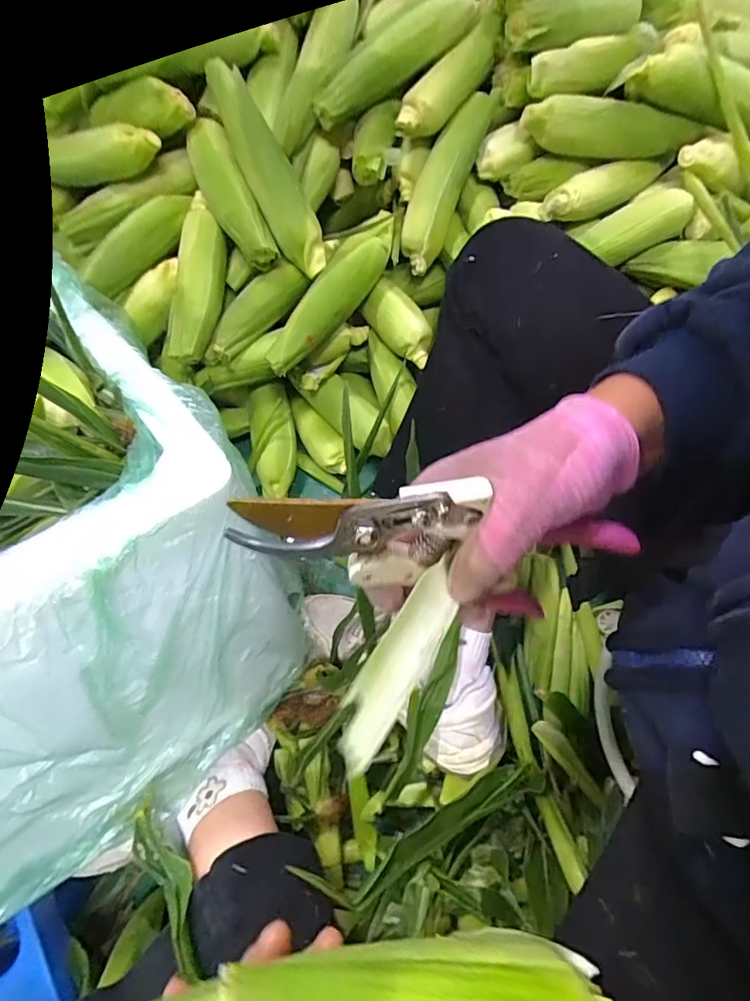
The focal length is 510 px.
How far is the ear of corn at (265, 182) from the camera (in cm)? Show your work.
Opposite edges: (211, 60), (318, 272)
True size ≈ 26.9 cm
Size in the image = √((318 - 211)² + (272 - 60)²) = 237 px
Depth = focal length × true size / size in the image = 510 × 26.9 / 237 = 57.9 cm
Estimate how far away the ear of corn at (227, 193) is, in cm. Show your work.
Opposite edges: (196, 118), (266, 269)
True size ≈ 19.6 cm
Size in the image = √((266 - 196)² + (269 - 118)²) = 166 px
Depth = focal length × true size / size in the image = 510 × 19.6 / 166 = 60.2 cm
